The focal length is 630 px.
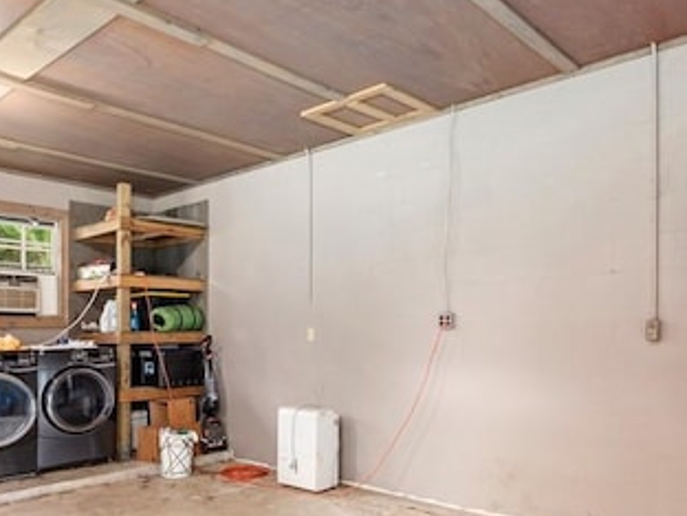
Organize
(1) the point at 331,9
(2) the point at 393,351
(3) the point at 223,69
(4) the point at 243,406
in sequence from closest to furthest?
(1) the point at 331,9
(3) the point at 223,69
(2) the point at 393,351
(4) the point at 243,406

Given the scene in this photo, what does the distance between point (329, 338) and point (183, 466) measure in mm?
1618

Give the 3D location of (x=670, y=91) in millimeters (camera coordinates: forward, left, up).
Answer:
(3574, -1713, 845)

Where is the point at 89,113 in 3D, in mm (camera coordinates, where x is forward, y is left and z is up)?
(4308, 1734, 951)

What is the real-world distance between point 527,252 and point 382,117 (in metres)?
1.39

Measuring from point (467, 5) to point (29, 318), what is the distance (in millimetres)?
4621

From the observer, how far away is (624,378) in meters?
3.56

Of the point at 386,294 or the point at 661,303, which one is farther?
the point at 386,294

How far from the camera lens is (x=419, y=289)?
4534 millimetres

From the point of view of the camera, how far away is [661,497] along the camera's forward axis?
3351mm

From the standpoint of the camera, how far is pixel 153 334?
18.2ft

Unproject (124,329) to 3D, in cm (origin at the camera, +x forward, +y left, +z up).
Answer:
(533, 192, -64)

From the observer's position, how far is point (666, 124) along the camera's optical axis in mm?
3569

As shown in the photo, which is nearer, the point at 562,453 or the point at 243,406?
the point at 562,453

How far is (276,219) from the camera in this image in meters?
5.55

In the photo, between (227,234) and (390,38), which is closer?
(390,38)

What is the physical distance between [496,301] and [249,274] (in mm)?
2434

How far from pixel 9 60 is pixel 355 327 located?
2877mm

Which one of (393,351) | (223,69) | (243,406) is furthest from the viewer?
(243,406)

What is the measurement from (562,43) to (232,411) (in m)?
4.03

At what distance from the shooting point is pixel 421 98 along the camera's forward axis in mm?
4248

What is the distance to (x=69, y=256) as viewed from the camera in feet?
19.6

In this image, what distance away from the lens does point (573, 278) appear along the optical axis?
3.82m
